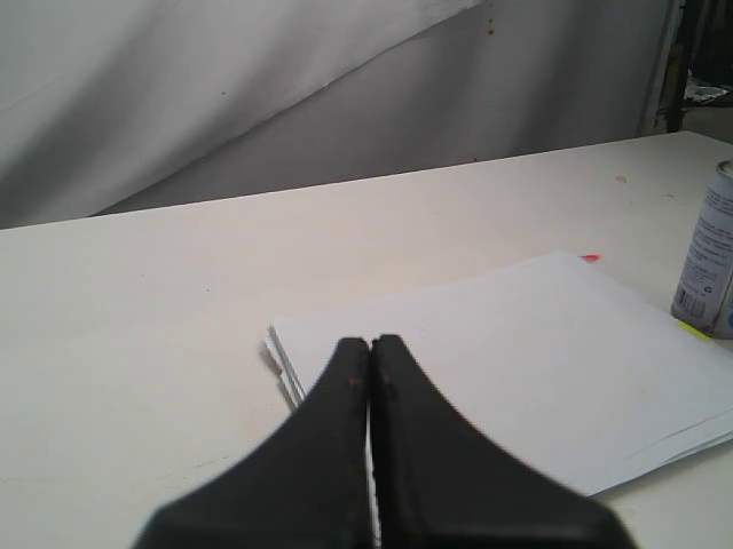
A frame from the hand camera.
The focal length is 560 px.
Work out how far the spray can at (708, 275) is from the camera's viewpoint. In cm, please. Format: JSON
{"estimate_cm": 44.8}
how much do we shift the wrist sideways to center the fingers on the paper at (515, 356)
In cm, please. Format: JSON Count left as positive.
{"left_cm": -11.3}
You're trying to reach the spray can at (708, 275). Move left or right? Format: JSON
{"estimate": "right"}
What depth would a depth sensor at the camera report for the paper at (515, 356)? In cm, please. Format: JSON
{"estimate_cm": 43.0}
